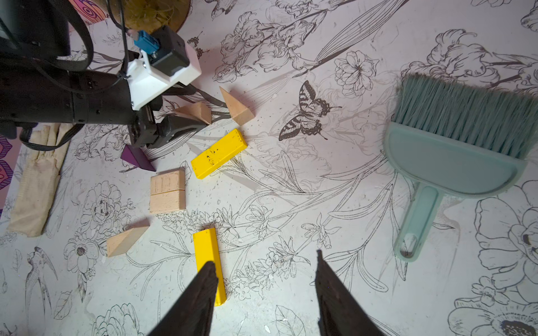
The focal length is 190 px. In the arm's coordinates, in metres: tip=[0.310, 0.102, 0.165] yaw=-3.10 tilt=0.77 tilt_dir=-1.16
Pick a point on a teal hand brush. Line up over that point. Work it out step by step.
Teal hand brush: at (454, 139)
Spot straight below the gripper: (306, 238)
Gap right in the picture ≈ 0.162 m
Gap up in the picture ≈ 0.101 m
Picture right, in the arm's axes = (cos(yaw), sin(yaw)) = (cos(-3.10), sin(-3.10)) = (-0.999, -0.042)
Picture up, in the arm's axes = (-sin(yaw), cos(yaw)) = (0.042, -0.999)
Move = gap right × picture right + gap up × picture up = 0.162 × (-0.999, -0.042) + 0.101 × (0.042, -0.999) = (-0.158, -0.108) m
Target = tip + move = (0.310, 0.102) + (-0.158, -0.108) = (0.152, -0.006) m
Distance to move = √((-0.158)² + (-0.108)²) = 0.191 m
Lined up to begin with (within 0.02 m)? 0.191 ≥ 0.02, so no
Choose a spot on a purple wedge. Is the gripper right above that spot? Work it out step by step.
Purple wedge: at (136, 158)
Spot straight below the gripper: (306, 238)
Gap right in the picture ≈ -0.278 m
Gap up in the picture ≈ 0.112 m
Picture right, in the arm's axes = (cos(yaw), sin(yaw)) = (cos(-3.10), sin(-3.10)) = (-0.999, -0.042)
Picture up, in the arm's axes = (-sin(yaw), cos(yaw)) = (0.042, -0.999)
Move = gap right × picture right + gap up × picture up = -0.278 × (-0.999, -0.042) + 0.112 × (0.042, -0.999) = (0.282, -0.100) m
Target = tip + move = (0.310, 0.102) + (0.282, -0.100) = (0.592, 0.002) m
Distance to move = √(0.282² + (-0.100)²) = 0.299 m
Lined up (within 0.02 m)? 0.299 ≥ 0.02, so no
